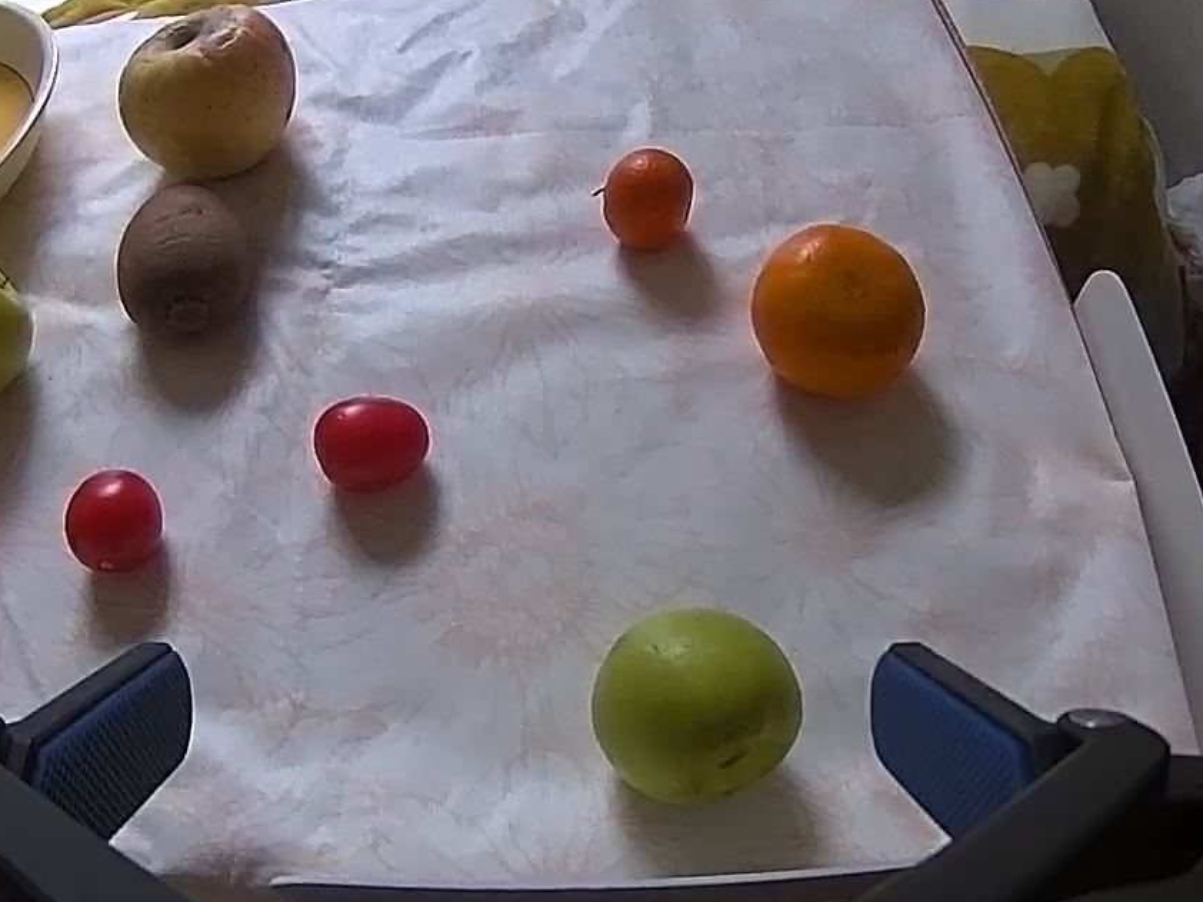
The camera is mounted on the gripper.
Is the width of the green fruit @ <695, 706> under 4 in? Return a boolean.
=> true
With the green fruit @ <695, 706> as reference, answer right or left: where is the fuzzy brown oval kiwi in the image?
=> left
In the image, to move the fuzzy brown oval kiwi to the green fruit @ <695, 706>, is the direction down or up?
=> down
